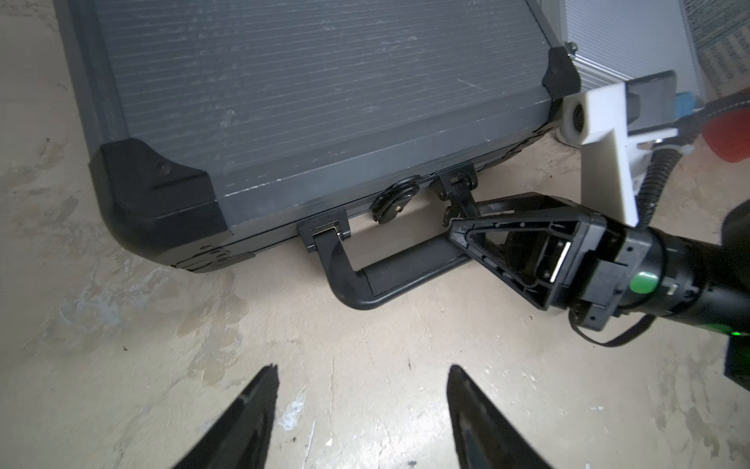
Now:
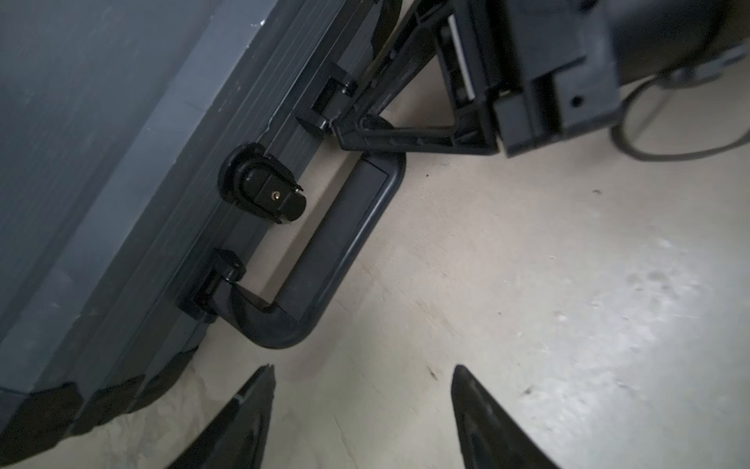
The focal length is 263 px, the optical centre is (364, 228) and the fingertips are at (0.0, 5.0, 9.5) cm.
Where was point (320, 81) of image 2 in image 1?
[463, 171]
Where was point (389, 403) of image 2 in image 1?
[375, 369]
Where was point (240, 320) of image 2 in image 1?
[330, 266]
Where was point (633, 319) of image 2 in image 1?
[516, 390]
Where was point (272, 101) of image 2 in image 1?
[444, 164]
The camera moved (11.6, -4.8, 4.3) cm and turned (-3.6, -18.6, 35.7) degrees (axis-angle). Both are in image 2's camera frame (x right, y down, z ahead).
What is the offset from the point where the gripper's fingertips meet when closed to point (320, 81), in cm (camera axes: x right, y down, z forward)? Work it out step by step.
In image 1: (463, 171)
Lens distortion: small
Without the rotation = (463, 171) rotated by (3.6, 18.6, -35.7) degrees = (503, 57)
Parallax in x = 503 − 320 = 183 px
Pixels from centre = 503 − 364 = 139 px
Depth = (focal length × move right − pixels from centre × move ahead) / parallax = (263 × 11.6 − 139 × 4.3) / 183 = (3050.8 − 597.7) / 183 = 2453.1 / 183 = 13.4 cm
Right of the camera ≈ -2.2 cm
Down from the camera ≈ -7.0 cm
From the fingertips = (right, down, depth) − fingertips = (-2.2, -7.0, 13.4) − (0.0, 5.0, 9.5) = (-2.2, -12.0, 3.9) cm
Between the fingers? no
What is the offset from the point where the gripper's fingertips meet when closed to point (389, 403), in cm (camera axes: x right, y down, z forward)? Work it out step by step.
In image 1: (375, 369)
Lens distortion: small
Without the rotation = (375, 369) rotated by (3.6, 18.6, -35.7) degrees = (544, 302)
Parallax in x = 544 − 389 = 155 px
Pixels from centre = 544 − 364 = 180 px
Depth = (focal length × move right − pixels from centre × move ahead) / parallax = (263 × 11.6 − 180 × 4.3) / 155 = (3050.8 − 774) / 155 = 2276.8 / 155 = 14.7 cm
Right of the camera ≈ 1.4 cm
Down from the camera ≈ 9.2 cm
From the fingertips = (right, down, depth) − fingertips = (1.4, 9.2, 14.7) − (0.0, 5.0, 9.5) = (1.4, 4.2, 5.2) cm
Between the fingers? no
